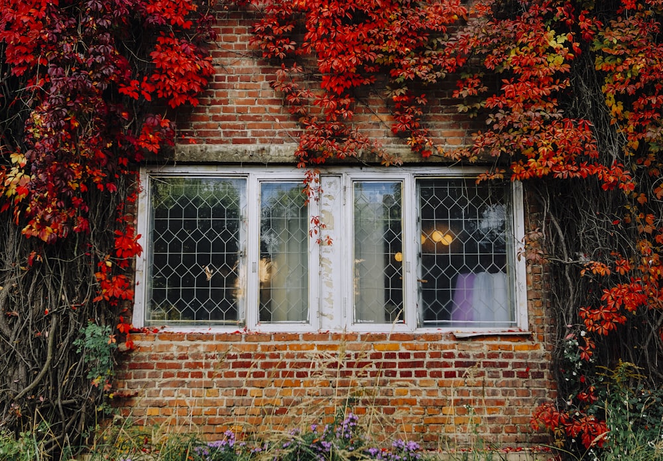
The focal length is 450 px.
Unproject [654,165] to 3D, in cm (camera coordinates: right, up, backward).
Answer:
(289, 58, -406)

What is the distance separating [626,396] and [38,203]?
16.5 ft

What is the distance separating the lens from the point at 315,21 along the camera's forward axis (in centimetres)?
410

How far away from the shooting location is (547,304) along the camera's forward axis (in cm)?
420

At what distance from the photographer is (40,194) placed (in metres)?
3.68

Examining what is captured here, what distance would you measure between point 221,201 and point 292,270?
3.09ft

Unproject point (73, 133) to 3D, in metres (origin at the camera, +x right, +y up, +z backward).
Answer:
(-2.21, 0.83, -3.88)

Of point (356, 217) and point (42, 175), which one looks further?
point (356, 217)

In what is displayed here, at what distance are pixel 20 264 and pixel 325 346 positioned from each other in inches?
107

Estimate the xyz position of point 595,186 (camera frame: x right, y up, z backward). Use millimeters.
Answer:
(2371, 393, -4074)

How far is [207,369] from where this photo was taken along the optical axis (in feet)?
13.3

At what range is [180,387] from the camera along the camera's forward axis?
404 cm

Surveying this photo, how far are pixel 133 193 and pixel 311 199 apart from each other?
1.66m

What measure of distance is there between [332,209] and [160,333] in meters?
1.94

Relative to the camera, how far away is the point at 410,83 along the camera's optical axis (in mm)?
4398

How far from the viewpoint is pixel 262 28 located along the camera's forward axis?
4270mm

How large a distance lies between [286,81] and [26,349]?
10.9 ft

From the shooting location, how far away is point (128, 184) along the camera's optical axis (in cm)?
425

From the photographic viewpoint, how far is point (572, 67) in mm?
4145
